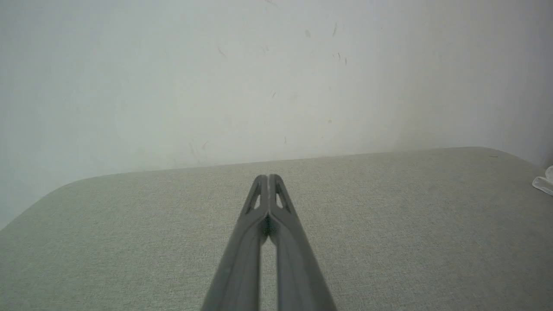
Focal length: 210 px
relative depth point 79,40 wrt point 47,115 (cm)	-6.8
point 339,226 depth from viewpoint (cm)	27.3
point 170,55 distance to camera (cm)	47.3
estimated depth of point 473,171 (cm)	38.6
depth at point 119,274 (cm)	23.2
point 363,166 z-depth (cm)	41.3
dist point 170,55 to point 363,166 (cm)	47.8
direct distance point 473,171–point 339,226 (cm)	31.8
